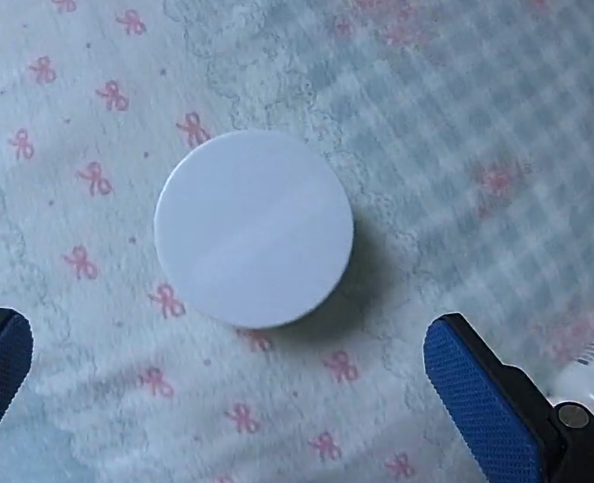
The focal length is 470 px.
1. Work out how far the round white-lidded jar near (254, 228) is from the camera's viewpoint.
around 14.6 cm
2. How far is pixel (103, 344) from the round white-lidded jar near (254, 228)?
around 8.4 cm
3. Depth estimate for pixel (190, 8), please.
around 18.2 cm
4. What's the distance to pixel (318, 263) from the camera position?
around 14.8 cm
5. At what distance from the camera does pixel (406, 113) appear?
around 18.9 cm
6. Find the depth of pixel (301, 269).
around 14.8 cm
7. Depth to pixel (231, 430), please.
around 18.0 cm
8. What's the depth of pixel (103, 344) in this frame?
around 17.5 cm
